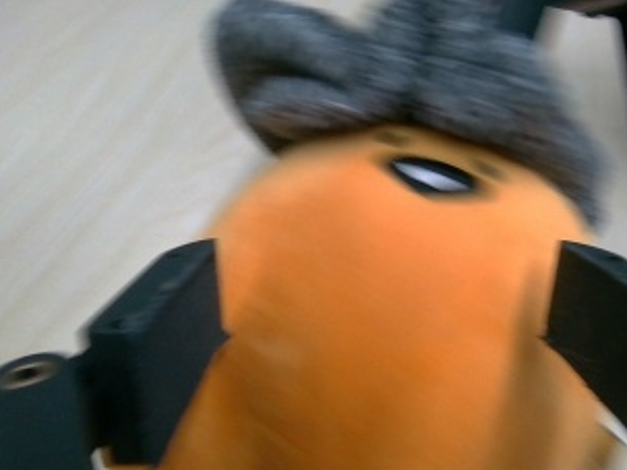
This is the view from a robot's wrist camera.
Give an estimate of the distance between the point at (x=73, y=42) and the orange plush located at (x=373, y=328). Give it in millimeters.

377 mm.

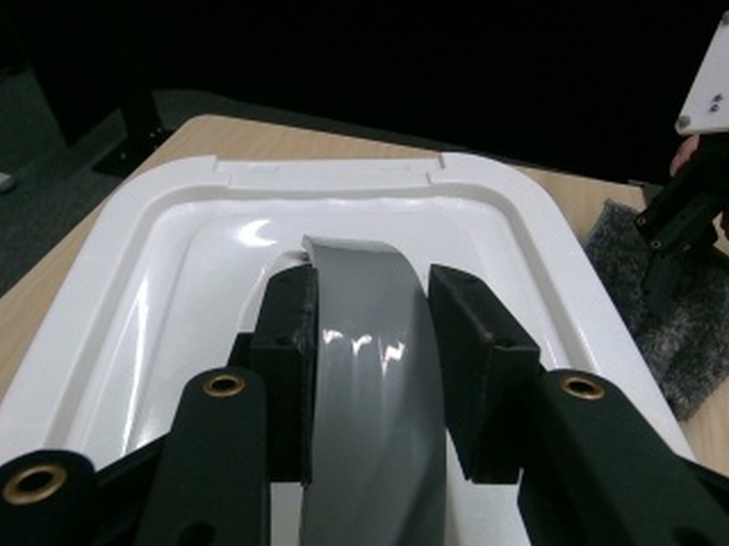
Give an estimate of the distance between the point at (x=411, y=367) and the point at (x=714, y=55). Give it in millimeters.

332 mm.

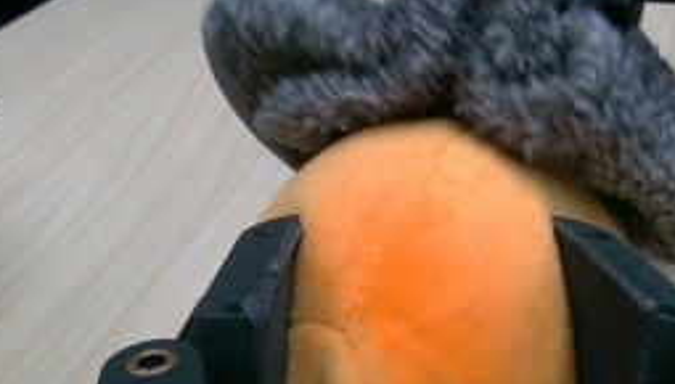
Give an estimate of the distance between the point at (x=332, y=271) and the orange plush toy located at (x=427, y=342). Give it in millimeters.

18 mm.

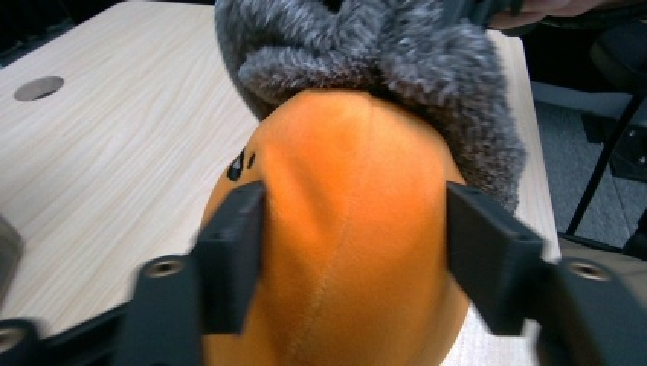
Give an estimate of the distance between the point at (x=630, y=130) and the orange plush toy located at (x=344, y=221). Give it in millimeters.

1603 mm.

